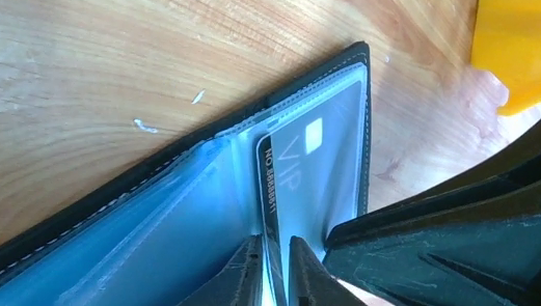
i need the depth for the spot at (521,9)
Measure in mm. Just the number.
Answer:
251
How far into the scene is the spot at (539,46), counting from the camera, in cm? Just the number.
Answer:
25
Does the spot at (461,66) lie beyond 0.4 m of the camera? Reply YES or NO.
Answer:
NO
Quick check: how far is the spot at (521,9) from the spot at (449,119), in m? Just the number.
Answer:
0.07
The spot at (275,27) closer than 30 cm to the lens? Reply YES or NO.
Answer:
YES
